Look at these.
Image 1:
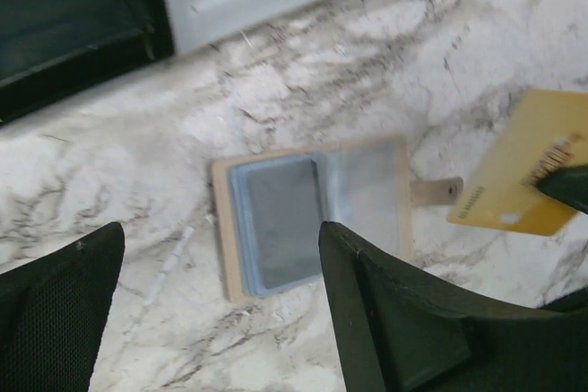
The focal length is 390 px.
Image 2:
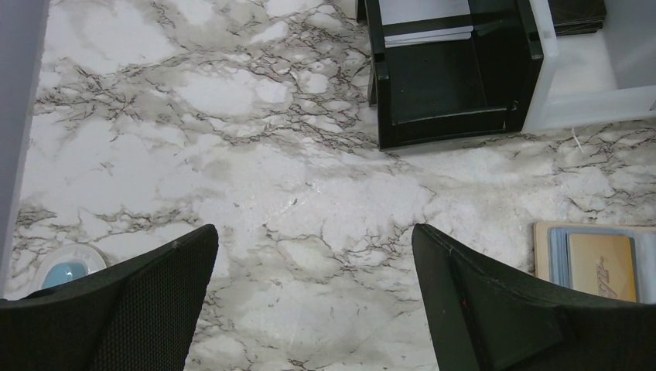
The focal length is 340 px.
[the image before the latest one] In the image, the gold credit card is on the right.
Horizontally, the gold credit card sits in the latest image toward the right.
